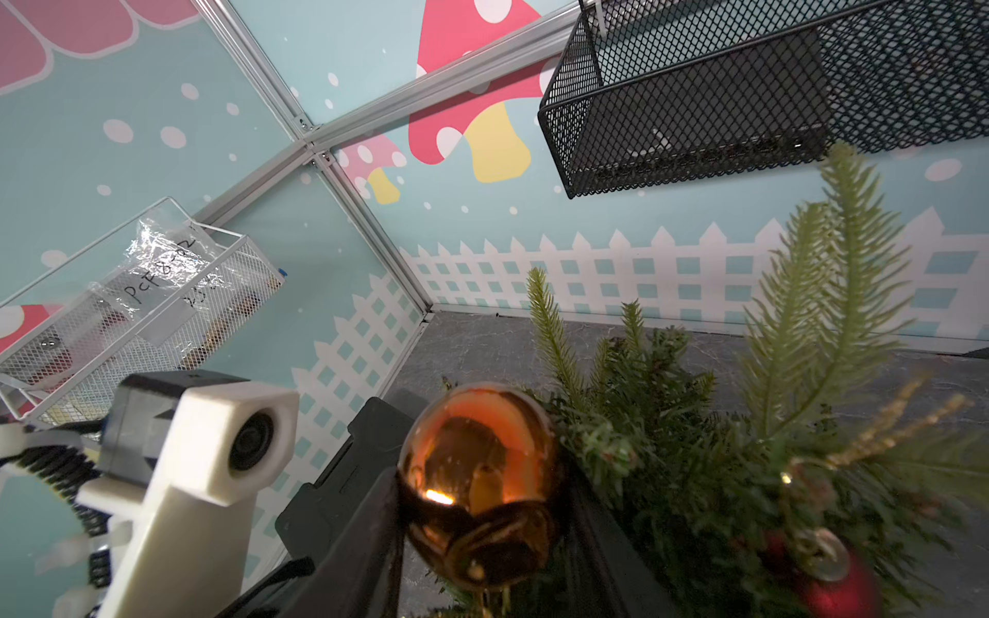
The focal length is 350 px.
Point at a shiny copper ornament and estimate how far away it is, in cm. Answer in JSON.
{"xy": [479, 464], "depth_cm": 7.8}
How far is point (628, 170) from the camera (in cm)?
26.8
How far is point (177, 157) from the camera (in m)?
0.521
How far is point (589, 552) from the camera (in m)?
0.071
